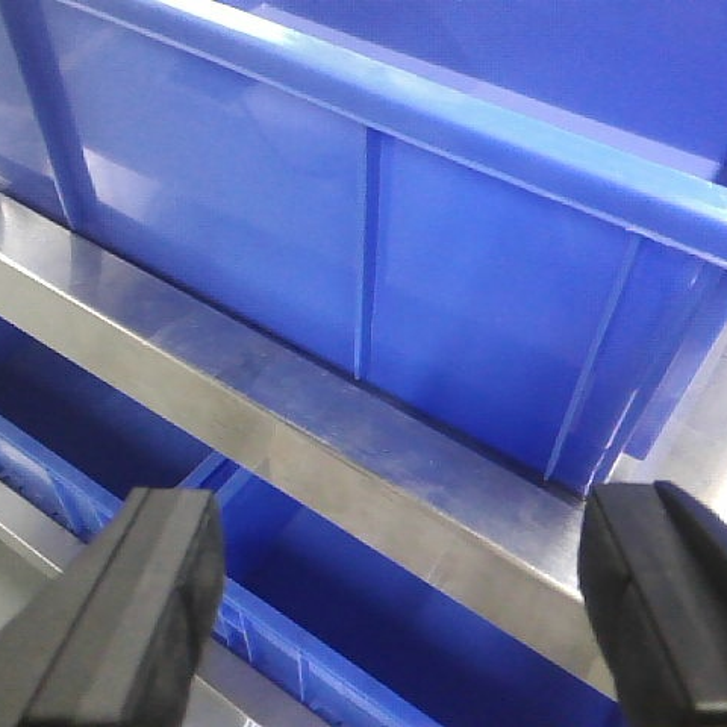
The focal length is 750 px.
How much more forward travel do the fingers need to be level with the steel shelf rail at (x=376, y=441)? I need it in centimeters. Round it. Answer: 19 centimeters
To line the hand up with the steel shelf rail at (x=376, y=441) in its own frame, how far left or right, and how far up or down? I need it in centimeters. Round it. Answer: left by 1 centimeter and down by 9 centimeters
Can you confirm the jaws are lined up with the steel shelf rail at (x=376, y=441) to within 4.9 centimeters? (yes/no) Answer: no
